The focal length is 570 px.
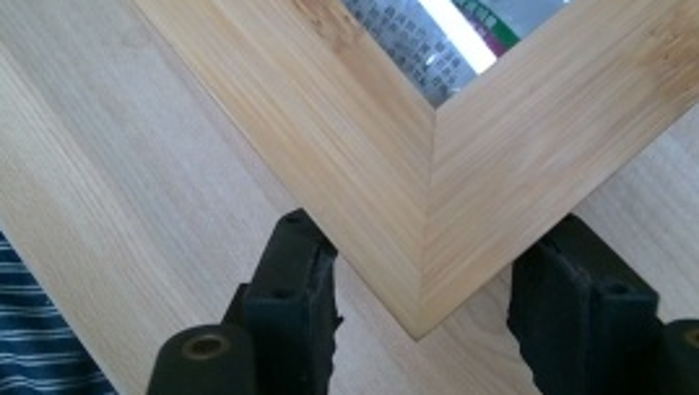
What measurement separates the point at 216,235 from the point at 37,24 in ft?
0.328

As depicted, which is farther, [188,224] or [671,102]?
[188,224]

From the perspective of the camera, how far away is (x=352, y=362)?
18.5 centimetres

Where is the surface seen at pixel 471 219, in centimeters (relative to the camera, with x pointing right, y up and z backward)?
(1.8, -0.3, -8.1)

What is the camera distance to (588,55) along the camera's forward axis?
81mm

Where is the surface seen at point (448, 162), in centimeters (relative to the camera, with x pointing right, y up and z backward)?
(1.4, 0.5, -8.2)

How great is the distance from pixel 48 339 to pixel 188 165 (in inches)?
4.72

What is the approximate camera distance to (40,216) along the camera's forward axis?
0.201 m

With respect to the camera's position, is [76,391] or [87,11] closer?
[87,11]

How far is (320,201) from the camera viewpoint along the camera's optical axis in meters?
0.083

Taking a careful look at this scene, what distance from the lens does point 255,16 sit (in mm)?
86

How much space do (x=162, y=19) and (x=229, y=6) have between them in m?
0.010

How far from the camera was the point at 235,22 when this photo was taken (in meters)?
0.086

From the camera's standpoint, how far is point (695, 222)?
0.176 meters

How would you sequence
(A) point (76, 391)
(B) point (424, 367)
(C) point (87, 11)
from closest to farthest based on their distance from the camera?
(B) point (424, 367) → (C) point (87, 11) → (A) point (76, 391)

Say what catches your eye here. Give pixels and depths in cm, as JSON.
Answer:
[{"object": "wooden tea box", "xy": [419, 206], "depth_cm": 8.2}]

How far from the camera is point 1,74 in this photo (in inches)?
8.12

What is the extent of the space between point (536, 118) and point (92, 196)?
0.545ft
